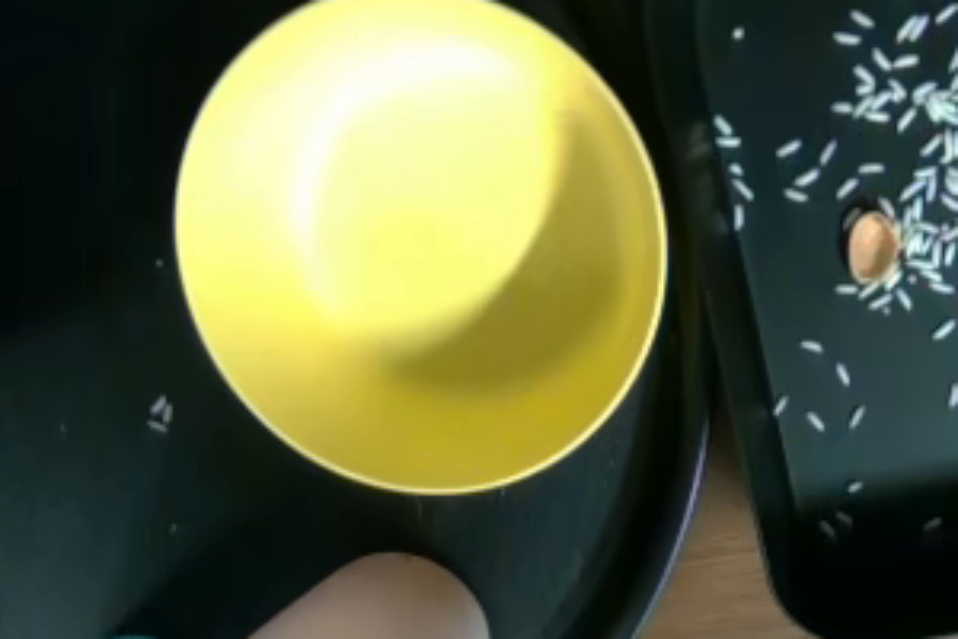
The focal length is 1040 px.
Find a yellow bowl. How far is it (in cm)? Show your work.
Pixel: (416, 212)
Edges: (239, 57), (603, 421)
Apparent span = sqrt((603 - 239)^2 + (421 - 57)^2) = 515 px
Physical span ≈ 12.9 cm
Distance from the camera = focal length * physical span / apparent span = 1040 * 12.9 / 515 = 26.1 cm
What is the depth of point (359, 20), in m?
0.263
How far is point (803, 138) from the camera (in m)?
0.271
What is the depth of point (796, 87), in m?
0.267
